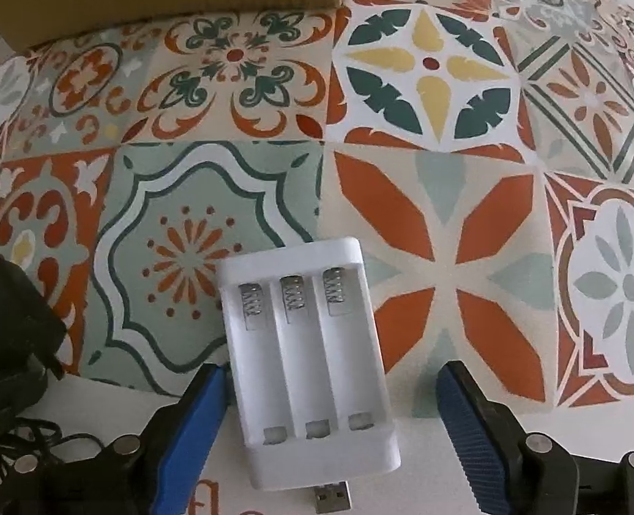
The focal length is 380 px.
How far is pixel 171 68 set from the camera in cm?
16.0

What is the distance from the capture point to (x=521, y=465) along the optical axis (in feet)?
0.212

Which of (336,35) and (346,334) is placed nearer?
(346,334)

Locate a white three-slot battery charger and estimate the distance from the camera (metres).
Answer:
(310, 370), 0.116 metres

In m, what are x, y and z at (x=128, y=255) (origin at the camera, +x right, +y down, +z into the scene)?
(-0.074, -0.001, 0.136)

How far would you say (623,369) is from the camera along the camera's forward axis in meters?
0.114

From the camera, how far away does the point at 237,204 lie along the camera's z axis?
5.45 inches

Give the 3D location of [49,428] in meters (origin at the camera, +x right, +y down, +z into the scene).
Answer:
(-0.113, 0.070, 0.117)

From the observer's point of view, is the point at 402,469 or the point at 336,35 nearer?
the point at 402,469

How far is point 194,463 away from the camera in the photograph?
3.33 inches

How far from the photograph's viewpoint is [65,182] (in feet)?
0.482

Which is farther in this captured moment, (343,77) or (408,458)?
(343,77)

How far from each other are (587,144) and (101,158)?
0.227 metres

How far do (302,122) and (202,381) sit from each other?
10.4 centimetres

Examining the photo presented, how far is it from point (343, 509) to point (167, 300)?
0.096m

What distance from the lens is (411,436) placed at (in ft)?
0.376

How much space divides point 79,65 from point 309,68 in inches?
5.53

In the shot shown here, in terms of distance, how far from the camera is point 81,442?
0.384 ft
